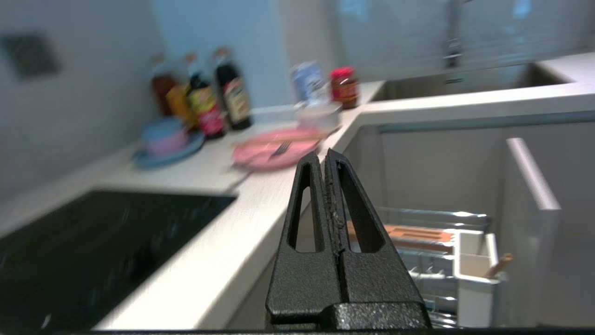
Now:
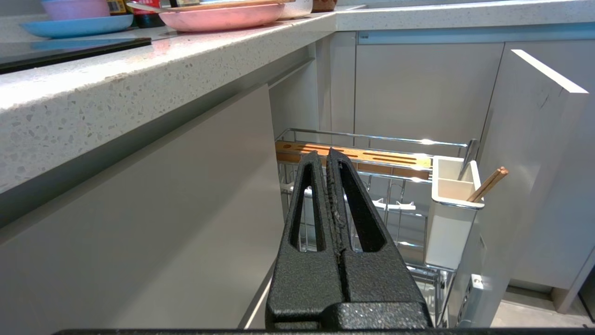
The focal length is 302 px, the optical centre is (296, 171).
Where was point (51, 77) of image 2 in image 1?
[202, 259]
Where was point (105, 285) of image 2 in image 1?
out of view
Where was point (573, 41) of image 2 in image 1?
[568, 125]
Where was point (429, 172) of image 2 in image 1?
[452, 247]
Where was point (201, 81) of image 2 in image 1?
[275, 233]
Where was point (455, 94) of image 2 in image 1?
[472, 169]
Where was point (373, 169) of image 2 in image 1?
[403, 245]
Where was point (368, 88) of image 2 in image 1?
[394, 166]
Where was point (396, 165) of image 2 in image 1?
[424, 240]
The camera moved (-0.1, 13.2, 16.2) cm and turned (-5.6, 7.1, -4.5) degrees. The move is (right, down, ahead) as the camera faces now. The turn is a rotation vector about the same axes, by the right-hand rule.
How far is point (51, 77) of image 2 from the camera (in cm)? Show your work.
Same point in image 1: (202, 259)
Lens distortion: small
Without the rotation = (202, 259) rotated by (5.6, -7.1, 4.5) degrees = (156, 222)
Disparity in y = 222 - 77 = 145 px
Pixels from centre = 222 - 171 = 51 px
Depth = (focal length × move down - pixels from centre × move ahead) / disparity = (302 × 13.2 - 51 × 16.2) / 145 = (3986.4 - 826.2) / 145 = 3160.2 / 145 = 21.8 cm
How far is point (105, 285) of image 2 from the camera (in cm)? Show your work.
Same point in image 1: out of view, so can't triangulate
Depth by eye ≈ 24.9 cm
